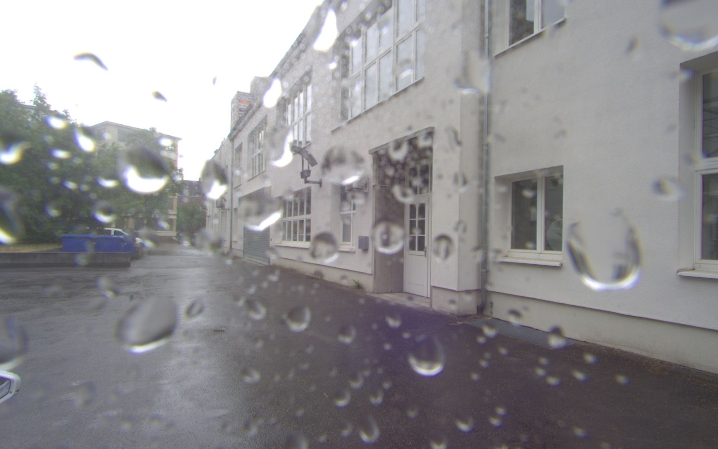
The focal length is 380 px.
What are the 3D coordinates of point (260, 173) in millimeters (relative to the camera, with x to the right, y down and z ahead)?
(-5403, -2666, 20816)

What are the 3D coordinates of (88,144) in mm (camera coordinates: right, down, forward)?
(-18250, -5158, 25613)

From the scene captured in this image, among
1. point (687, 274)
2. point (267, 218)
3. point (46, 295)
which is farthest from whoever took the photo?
point (267, 218)

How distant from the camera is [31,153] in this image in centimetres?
2029

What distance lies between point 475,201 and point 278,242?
12.4 m

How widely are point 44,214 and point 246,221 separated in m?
10.9

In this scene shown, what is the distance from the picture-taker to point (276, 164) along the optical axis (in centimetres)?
1802

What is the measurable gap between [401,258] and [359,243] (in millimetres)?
1183

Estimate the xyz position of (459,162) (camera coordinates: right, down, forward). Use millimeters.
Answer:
(1842, -1099, 6995)

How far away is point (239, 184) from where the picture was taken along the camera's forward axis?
2808cm

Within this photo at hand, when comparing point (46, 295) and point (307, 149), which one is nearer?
point (46, 295)

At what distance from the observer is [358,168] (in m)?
10.5

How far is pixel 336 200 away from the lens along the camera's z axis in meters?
12.3

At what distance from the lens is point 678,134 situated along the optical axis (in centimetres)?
458

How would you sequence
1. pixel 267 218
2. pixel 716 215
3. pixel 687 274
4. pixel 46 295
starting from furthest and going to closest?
pixel 267 218
pixel 46 295
pixel 716 215
pixel 687 274

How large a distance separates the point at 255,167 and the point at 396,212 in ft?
50.7

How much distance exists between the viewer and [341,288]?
10464mm

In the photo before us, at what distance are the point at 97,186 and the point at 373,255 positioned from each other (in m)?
21.7

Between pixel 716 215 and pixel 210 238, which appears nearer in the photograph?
pixel 716 215

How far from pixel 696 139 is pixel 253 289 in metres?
9.46

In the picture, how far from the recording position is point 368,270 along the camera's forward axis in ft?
32.3

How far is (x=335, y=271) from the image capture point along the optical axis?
11764 millimetres

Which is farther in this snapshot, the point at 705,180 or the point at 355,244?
the point at 355,244
